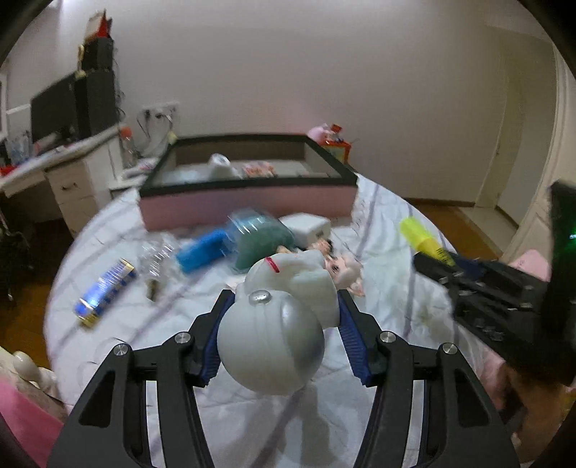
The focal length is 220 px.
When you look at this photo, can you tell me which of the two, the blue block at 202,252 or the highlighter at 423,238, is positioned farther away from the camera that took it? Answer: The blue block lies farther out.
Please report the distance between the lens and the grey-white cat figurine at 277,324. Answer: I'd estimate 7.3 centimeters.
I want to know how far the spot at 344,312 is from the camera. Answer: 9.7 centimeters, roughly.
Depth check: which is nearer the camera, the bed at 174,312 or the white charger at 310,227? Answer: The bed sits closer.
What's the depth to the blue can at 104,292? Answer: That's 15.2 centimeters.
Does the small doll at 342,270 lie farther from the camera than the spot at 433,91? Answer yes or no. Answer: no
